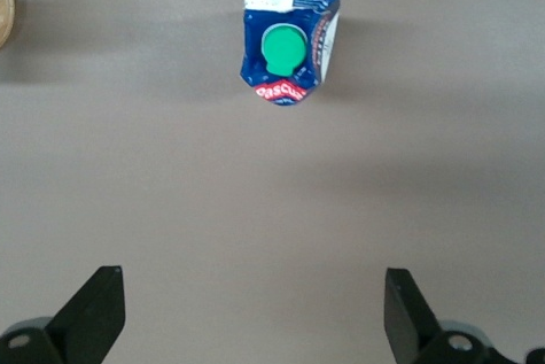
sideways offset of the green cap from fingertips: Right: 1.2cm
the green cap along-axis offset from the fingertips: 16.0cm
